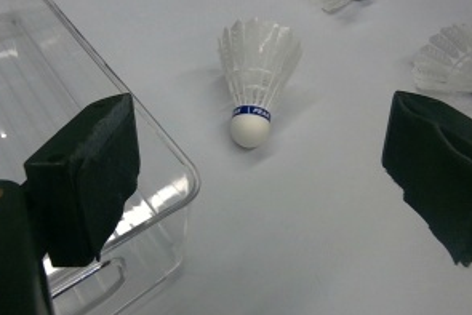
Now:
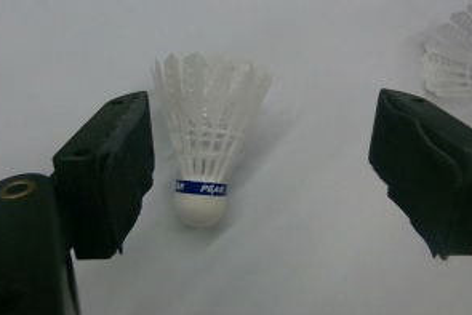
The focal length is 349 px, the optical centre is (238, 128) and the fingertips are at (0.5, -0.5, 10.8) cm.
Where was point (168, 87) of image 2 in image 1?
[233, 43]
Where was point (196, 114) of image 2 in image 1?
[253, 58]
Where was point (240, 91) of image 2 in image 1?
[283, 46]
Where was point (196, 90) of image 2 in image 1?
[253, 42]
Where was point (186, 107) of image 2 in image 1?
[246, 55]
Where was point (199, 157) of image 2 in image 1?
[252, 89]
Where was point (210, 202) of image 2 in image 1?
[259, 121]
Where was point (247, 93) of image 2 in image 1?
[286, 49]
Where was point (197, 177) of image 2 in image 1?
[250, 103]
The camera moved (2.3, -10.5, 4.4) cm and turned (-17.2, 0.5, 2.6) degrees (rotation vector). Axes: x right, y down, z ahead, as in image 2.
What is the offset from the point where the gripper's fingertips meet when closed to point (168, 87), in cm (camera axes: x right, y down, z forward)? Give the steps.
Match in image 1: (233, 43)
Lens distortion: small
With the camera's turn undone = (233, 43) rotated by (17.2, -0.5, -2.6) degrees = (222, -80)
Shift in y = -80 - 87 = -167 px
Pixels from centre = -80 - 128 = -208 px
Depth = (focal length × move down - pixels from centre × move ahead) / shift = (349 × (-10.5) - (-208) × 4.4) / (-167) = (-3664.5 - (-915.2)) / (-167) = -2749.3 / (-167) = 16.5 cm
Right of the camera = (x - centre x) × depth / focal length = (168 - 238) × 16.5 / 349 = -3.3 cm
Down from the camera = (y - centre y) × depth / focal length = (87 - 128) × 16.5 / 349 = -1.9 cm
From the fingertips = (right, down, depth) - fingertips = (-3.3, -1.9, 16.5) - (0.5, -0.5, 10.8) = (-3.8, -1.4, 5.7) cm
If I closed now, would that point be between the fingertips? no
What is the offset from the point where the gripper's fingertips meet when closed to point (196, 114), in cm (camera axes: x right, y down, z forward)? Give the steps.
Match in image 1: (253, 58)
Lens distortion: small
With the camera's turn undone = (253, 58) rotated by (17.2, -0.5, -2.6) degrees = (245, -62)
Shift in y = -62 - 114 = -176 px
Pixels from centre = -62 - 128 = -190 px
Depth = (focal length × move down - pixels from centre × move ahead) / shift = (349 × (-10.5) - (-190) × 4.4) / (-176) = (-3664.5 - (-836)) / (-176) = -2828.5 / (-176) = 16.1 cm
Right of the camera = (x - centre x) × depth / focal length = (196 - 238) × 16.1 / 349 = -1.9 cm
Down from the camera = (y - centre y) × depth / focal length = (114 - 128) × 16.1 / 349 = -0.6 cm
From the fingertips = (right, down, depth) - fingertips = (-1.9, -0.6, 16.1) - (0.5, -0.5, 10.8) = (-2.4, -0.1, 5.3) cm
If I closed now, would that point be between the fingertips? no
